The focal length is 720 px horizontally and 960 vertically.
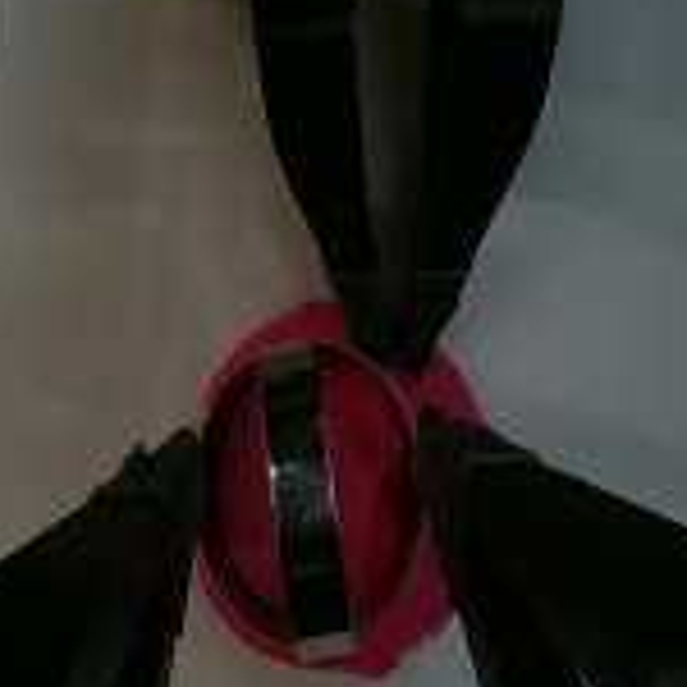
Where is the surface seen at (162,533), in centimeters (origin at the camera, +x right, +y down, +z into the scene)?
(-2.9, 2.3, 11.1)

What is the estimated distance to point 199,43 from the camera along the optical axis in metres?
0.21

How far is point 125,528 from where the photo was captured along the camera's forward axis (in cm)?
9.9

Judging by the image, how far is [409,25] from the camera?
0.692ft

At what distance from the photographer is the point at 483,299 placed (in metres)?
0.21

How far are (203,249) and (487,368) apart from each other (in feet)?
0.28

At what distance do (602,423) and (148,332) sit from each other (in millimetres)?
128

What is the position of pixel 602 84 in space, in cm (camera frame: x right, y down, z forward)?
(7.2, -5.4, 21.2)

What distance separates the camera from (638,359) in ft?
0.68

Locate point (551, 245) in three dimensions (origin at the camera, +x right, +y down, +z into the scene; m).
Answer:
(0.058, -0.020, 0.208)

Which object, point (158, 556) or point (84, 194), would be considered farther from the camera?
point (84, 194)

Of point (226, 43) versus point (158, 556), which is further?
point (226, 43)

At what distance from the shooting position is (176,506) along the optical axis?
0.401 feet

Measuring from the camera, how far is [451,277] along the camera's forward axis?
166 mm

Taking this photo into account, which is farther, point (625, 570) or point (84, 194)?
point (84, 194)

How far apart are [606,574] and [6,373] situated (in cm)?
17.1

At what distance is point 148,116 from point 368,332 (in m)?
0.08

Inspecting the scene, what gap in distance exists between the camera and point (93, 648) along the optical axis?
0.254 feet

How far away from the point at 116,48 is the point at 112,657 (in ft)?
0.52

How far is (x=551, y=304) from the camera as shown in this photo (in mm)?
207

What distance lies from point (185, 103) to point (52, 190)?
0.04 meters
